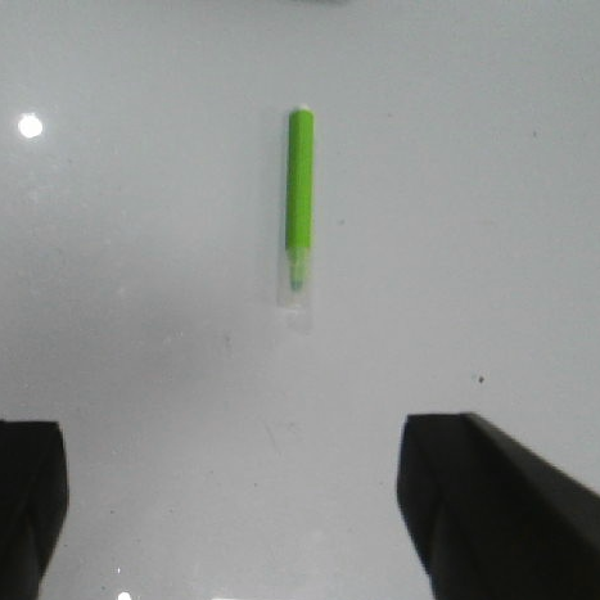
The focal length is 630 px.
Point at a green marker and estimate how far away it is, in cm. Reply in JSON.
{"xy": [302, 118], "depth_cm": 38.9}
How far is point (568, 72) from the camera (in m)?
0.432
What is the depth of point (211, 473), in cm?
34.5
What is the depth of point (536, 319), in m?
0.382
